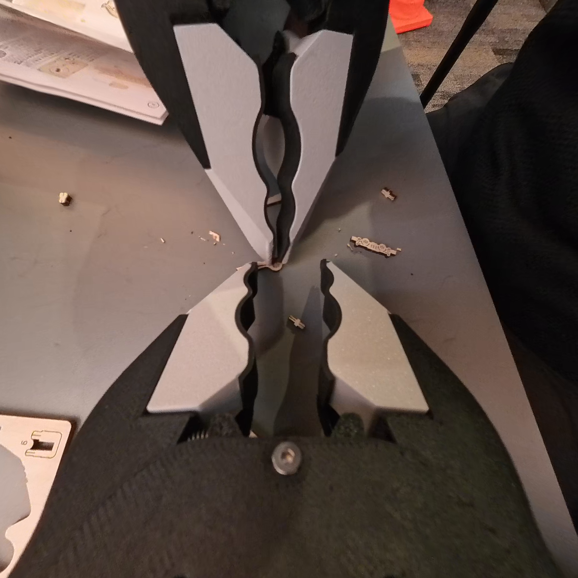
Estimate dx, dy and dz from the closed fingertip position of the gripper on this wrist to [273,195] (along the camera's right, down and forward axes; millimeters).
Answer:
(-12, -52, 23)

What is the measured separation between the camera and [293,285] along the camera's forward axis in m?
0.16

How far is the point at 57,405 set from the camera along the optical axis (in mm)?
127

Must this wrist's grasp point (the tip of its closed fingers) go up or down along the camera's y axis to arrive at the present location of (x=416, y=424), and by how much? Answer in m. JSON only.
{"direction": "down", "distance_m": 0.048}

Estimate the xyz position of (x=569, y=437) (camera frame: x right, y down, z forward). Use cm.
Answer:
(19.0, 10.0, 16.4)

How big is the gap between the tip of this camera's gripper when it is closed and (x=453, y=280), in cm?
11.8

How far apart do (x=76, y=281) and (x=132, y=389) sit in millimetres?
120

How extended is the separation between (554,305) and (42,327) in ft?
1.03

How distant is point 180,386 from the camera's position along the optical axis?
0.07 meters

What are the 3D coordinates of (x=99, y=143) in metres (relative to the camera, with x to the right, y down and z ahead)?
(-0.134, -0.102, 0.171)

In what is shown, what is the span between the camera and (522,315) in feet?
0.57

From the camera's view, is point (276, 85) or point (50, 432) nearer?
point (276, 85)

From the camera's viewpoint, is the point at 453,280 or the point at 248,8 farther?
the point at 453,280

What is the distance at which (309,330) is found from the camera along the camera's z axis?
0.15m

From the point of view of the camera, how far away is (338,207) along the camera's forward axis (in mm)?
177

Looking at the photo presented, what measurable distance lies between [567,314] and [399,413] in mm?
180

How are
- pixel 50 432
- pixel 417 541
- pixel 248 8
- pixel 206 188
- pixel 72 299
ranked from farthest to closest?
1. pixel 206 188
2. pixel 72 299
3. pixel 50 432
4. pixel 248 8
5. pixel 417 541

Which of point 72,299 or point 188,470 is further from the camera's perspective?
point 72,299

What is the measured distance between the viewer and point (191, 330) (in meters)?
0.09

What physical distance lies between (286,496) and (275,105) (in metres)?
0.13

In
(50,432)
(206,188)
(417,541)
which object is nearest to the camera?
(417,541)

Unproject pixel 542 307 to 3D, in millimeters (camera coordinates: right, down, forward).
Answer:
(172, 13, 165)

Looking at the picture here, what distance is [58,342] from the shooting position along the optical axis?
0.14m

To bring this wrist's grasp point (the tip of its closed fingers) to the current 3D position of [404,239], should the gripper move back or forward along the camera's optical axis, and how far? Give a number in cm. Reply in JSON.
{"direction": "forward", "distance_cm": 2.4}

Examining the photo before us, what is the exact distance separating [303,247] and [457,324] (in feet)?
0.38

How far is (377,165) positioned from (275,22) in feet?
0.40

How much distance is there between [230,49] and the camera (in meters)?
0.08
